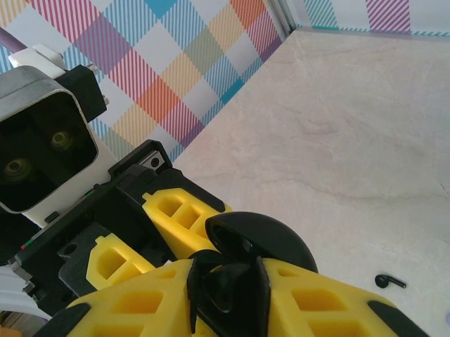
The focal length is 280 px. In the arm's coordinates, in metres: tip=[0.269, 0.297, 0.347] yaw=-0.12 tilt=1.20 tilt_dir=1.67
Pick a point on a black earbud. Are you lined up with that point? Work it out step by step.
Black earbud: at (382, 281)
Where the gripper would land if it went straight down: (226, 273)
Error right in the picture ≈ 0.041 m
Error up in the picture ≈ 0.078 m (measured parallel to the ground, though from here the point appears below the landing spot)
Picture right, in the arm's axes = (cos(yaw), sin(yaw)) = (cos(-0.12), sin(-0.12)) = (0.993, -0.120)
Picture up, in the arm's axes = (-sin(yaw), cos(yaw)) = (0.120, 0.993)
Move = error right × picture right + error up × picture up = 0.041 × (0.993, -0.120) + 0.078 × (0.120, 0.993) = (0.050, 0.073) m
Goal = tip + move = (0.269, 0.297) + (0.050, 0.073) = (0.319, 0.370) m
Length of the move = √(0.050² + 0.073²) = 0.088 m
Lined up (within 0.02 m)? 0.088 ≥ 0.02, so no
